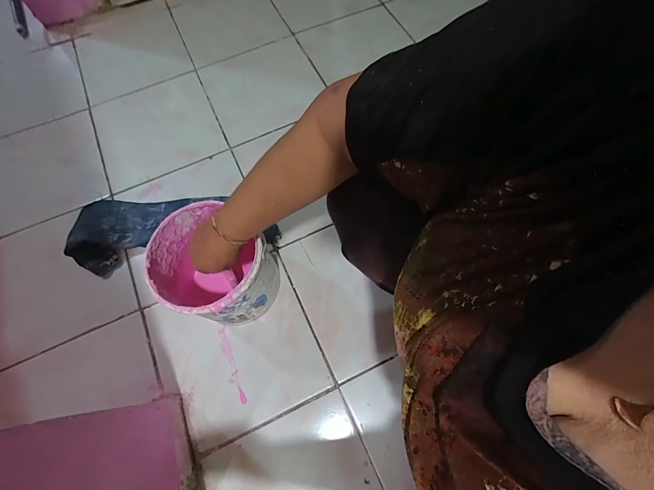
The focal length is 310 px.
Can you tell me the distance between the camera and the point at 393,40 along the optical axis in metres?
0.912

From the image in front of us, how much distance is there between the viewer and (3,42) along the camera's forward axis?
88.4 centimetres

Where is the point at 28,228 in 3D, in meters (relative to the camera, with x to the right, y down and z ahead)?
(-0.645, -0.037, 0.681)

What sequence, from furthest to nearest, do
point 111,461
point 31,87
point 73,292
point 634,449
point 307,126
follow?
point 31,87, point 73,292, point 111,461, point 307,126, point 634,449

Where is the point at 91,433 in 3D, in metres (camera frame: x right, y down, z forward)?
(-0.261, 0.208, 0.348)

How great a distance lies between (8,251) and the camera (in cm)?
67.6

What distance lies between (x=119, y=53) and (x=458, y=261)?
3.502ft

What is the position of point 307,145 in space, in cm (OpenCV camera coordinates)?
(-2.0, -10.0, 31.7)

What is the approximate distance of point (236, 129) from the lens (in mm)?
812

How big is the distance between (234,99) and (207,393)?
67.7cm

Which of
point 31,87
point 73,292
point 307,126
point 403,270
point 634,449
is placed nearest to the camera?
point 634,449

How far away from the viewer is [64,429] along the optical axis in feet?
1.044

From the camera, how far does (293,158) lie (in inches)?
12.78

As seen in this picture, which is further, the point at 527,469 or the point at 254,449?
the point at 254,449

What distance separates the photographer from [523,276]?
190 millimetres

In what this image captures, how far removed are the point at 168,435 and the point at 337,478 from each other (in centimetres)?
28.2

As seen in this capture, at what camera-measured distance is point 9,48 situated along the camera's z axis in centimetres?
88.0

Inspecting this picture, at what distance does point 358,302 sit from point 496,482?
43.5cm

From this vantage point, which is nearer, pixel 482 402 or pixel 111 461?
pixel 482 402

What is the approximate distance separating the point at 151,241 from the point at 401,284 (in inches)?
16.09

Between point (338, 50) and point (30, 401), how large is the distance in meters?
1.097

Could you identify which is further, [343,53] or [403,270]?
[343,53]

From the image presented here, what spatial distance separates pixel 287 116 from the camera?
0.807 m
